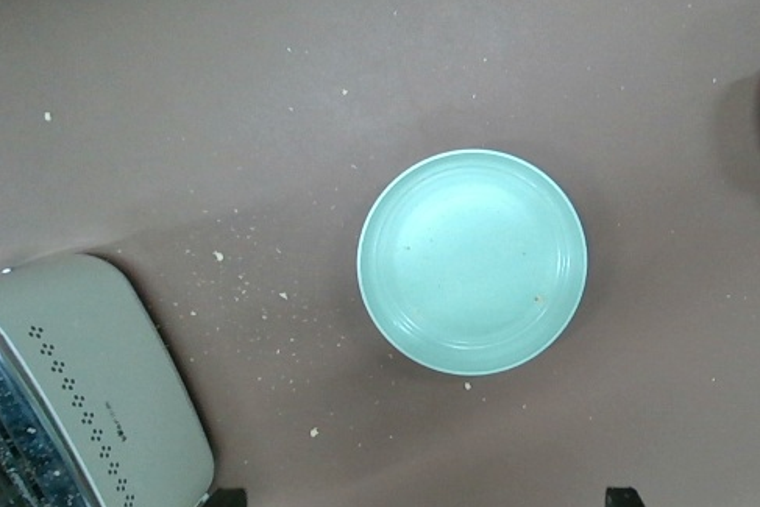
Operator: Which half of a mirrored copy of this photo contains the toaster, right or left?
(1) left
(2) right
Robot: 2
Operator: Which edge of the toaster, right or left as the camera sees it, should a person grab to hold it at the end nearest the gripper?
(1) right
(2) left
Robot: 1
